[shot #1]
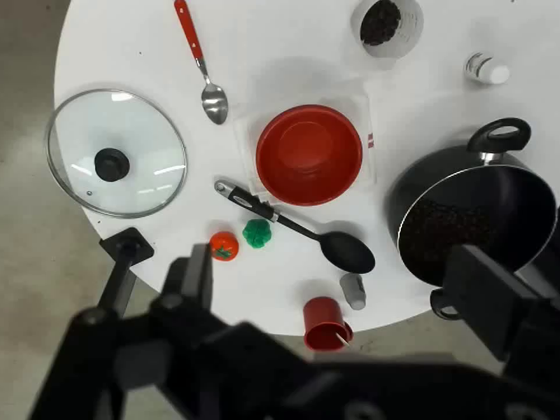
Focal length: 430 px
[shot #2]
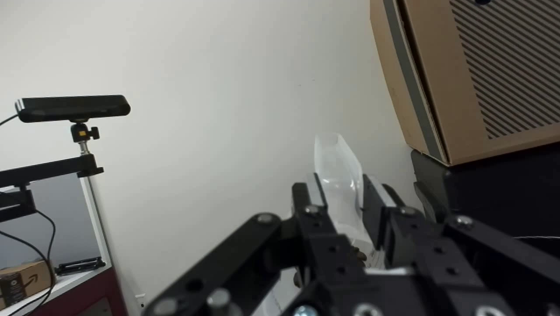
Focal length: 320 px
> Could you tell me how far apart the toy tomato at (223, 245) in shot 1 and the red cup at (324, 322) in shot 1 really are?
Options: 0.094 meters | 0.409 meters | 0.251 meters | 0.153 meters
0.251 meters
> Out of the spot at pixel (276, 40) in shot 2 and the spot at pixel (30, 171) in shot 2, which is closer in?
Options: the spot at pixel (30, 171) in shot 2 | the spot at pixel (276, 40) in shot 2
the spot at pixel (30, 171) in shot 2
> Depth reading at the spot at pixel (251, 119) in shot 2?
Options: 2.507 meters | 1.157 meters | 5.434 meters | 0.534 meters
1.157 meters
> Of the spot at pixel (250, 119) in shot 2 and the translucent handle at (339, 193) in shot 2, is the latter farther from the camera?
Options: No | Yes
No
